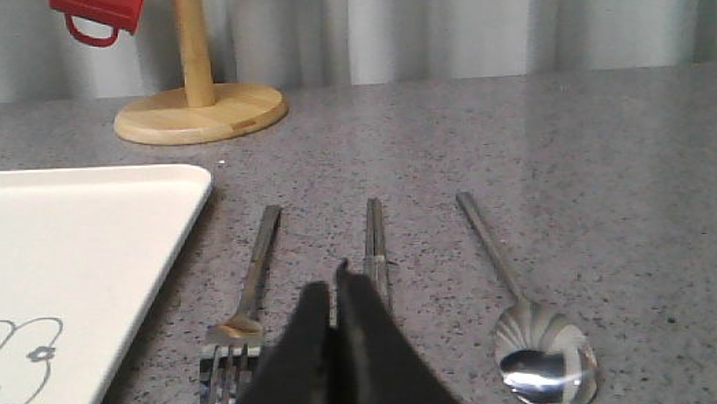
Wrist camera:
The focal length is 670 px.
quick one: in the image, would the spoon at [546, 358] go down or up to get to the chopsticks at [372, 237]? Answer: up
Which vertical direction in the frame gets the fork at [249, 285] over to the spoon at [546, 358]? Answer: down
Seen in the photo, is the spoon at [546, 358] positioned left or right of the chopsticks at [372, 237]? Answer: right
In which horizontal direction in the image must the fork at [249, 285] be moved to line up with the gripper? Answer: right
